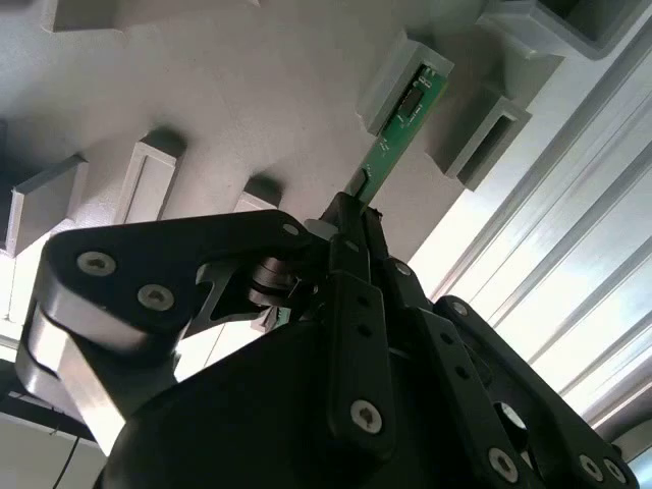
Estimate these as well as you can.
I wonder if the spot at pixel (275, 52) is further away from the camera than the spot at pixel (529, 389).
yes

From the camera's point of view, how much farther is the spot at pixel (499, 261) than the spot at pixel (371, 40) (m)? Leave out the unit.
0.056

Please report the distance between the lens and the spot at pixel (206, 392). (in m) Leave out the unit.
0.064

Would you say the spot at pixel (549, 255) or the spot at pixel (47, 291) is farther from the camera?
spot at pixel (549, 255)

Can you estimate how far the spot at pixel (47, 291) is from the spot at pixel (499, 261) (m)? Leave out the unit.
0.201

